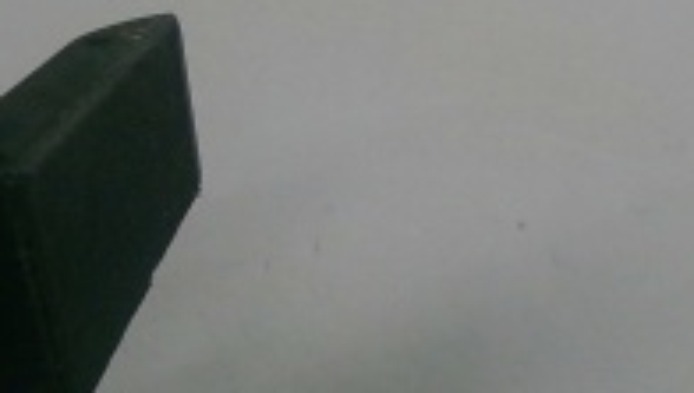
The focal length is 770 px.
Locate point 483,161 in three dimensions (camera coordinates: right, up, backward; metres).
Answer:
(0.031, 0.008, -0.170)

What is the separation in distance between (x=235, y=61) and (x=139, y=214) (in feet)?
0.326

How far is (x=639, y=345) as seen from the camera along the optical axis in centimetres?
14.3

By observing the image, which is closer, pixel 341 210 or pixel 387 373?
pixel 387 373

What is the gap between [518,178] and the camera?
0.167m

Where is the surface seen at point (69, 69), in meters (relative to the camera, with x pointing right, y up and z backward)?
(-0.030, 0.014, -0.089)

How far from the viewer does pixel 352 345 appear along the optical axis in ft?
0.464

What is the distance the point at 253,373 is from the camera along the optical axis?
0.138 meters

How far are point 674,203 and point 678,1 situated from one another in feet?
0.261

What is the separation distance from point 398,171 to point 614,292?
5.1cm

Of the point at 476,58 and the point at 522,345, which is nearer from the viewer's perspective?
the point at 522,345

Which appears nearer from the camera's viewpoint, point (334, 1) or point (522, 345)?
point (522, 345)

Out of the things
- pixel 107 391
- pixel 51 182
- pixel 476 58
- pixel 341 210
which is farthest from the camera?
pixel 476 58

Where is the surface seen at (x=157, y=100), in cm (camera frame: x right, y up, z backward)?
(-2.2, 1.2, -9.5)

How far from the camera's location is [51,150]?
7.4 cm

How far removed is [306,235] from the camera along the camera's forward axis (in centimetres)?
15.5

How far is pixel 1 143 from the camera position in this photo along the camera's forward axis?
2.97 inches

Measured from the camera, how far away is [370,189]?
6.43 inches

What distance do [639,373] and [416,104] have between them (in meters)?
0.077

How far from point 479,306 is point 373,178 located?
0.036 m

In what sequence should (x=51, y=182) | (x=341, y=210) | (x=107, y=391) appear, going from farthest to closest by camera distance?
(x=341, y=210)
(x=107, y=391)
(x=51, y=182)

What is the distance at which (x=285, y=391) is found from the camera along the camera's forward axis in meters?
0.136

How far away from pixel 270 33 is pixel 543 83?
6.9 cm
